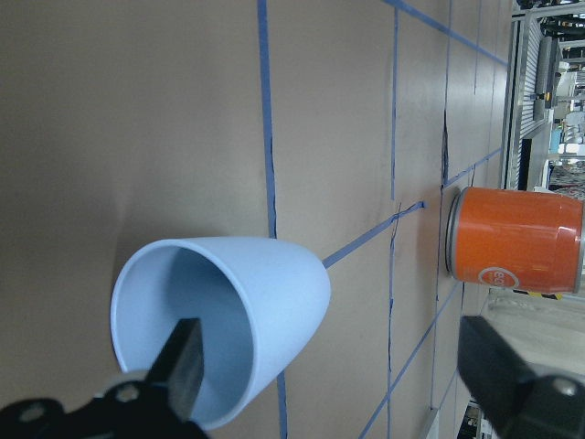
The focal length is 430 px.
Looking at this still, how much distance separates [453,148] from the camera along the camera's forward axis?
2.414 ft

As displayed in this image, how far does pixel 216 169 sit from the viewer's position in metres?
0.248

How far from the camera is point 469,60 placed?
2.468 feet

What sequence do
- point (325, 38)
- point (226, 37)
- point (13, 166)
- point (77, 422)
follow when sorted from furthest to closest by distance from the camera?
1. point (325, 38)
2. point (226, 37)
3. point (13, 166)
4. point (77, 422)

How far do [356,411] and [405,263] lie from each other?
19.8 centimetres

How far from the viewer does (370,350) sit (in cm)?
50.3

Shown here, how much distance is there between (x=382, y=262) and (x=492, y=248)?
0.320 meters

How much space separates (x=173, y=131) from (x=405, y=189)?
37.8cm

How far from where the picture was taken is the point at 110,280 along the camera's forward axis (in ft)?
0.648

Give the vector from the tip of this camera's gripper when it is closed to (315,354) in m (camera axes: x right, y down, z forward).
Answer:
(0.003, 0.084, 0.224)

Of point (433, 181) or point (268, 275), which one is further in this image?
point (433, 181)

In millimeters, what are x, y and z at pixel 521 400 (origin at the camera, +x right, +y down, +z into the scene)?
(53, 44, 102)

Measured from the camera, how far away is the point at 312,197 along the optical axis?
34.5 centimetres

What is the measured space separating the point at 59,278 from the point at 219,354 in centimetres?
8.3

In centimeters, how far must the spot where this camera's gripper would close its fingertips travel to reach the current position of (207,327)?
9.5

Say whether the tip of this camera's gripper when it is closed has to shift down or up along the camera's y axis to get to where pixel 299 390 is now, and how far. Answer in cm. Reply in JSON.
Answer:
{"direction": "down", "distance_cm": 11.0}

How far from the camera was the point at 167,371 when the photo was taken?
11.0 centimetres

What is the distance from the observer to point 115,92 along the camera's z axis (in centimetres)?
18.8

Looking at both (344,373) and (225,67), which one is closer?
(225,67)

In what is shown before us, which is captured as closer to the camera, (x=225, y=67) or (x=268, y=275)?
(x=268, y=275)

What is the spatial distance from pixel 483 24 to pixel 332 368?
0.729 meters

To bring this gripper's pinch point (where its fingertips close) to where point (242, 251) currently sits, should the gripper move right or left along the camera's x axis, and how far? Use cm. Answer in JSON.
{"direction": "left", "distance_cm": 3.6}

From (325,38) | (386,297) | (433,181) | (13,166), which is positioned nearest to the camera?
(13,166)

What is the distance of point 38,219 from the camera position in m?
0.167

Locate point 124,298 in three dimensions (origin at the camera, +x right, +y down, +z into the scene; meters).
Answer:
(-0.081, 0.037, 0.197)

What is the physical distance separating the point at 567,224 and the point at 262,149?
1.969 feet

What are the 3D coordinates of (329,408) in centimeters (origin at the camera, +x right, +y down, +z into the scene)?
(2.9, 18.9, 42.3)
